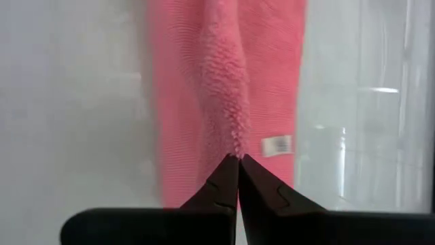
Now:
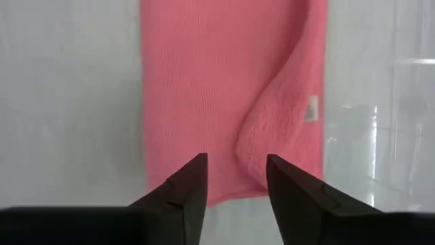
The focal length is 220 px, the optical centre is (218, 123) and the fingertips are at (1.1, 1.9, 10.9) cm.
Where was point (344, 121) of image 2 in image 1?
[316, 141]
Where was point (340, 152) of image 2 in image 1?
[312, 170]
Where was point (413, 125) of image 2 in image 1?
[374, 146]
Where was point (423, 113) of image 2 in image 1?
[381, 135]
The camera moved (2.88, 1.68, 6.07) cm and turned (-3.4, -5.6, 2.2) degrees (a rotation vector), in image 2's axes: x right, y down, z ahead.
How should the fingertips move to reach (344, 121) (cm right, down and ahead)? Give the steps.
In image 1: (316, 141)
Lens distortion: small
Without the rotation = (316, 141) rotated by (3.4, 5.6, -2.2) degrees = (343, 124)
Disparity in y = 124 - 121 = 3 px, too small to triangulate
Depth: about 19.2 cm
Right of the camera = (x - centre x) * depth / focal length = (344 - 218) * 19.2 / 220 = 11.0 cm
Down from the camera = (y - centre y) * depth / focal length = (121 - 123) * 19.2 / 220 = -0.2 cm
From the fingertips = (right, down, depth) - fingertips = (11.0, -0.2, 19.2) - (1.1, 1.9, 10.9) = (9.9, -2.1, 8.3) cm
Between the fingers? no
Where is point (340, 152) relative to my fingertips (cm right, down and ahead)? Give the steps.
In image 1: (312, 170)
Lens distortion: small
Without the rotation = (312, 170) rotated by (3.4, 5.6, -2.2) degrees = (339, 154)
Disparity in y = 154 - 152 = 2 px, too small to triangulate
Depth: about 19.4 cm
Right of the camera = (x - centre x) * depth / focal length = (340 - 218) * 19.4 / 220 = 10.8 cm
Down from the camera = (y - centre y) * depth / focal length = (152 - 123) * 19.4 / 220 = 2.6 cm
From the fingertips = (right, down, depth) - fingertips = (10.8, 2.6, 19.4) - (1.1, 1.9, 10.9) = (9.7, 0.7, 8.5) cm
Between the fingers? no
